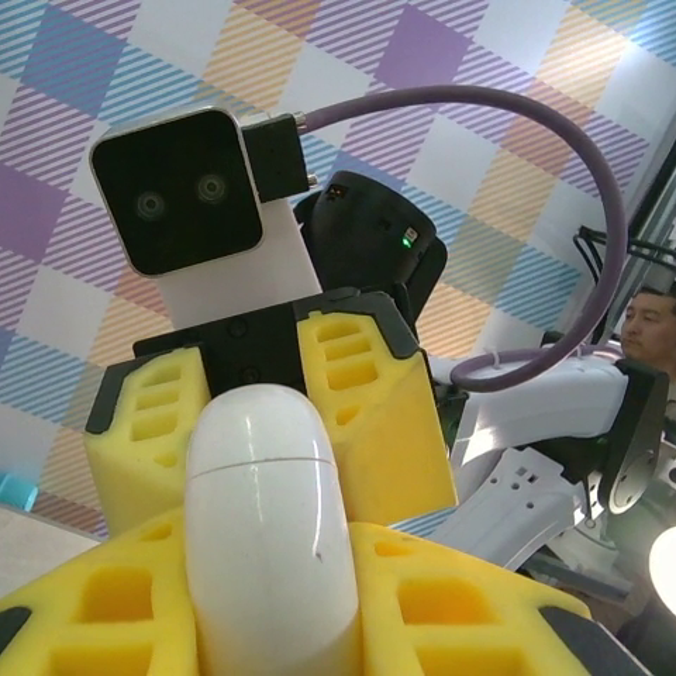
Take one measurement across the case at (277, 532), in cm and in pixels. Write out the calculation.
True size: about 2.0 cm
Edges: (186, 544), (346, 524)
Apparent size = sqrt((346 - 186)^2 + (544 - 524)^2) = 161 px
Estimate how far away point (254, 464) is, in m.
0.066
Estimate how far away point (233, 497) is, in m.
0.065
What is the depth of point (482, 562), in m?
0.071
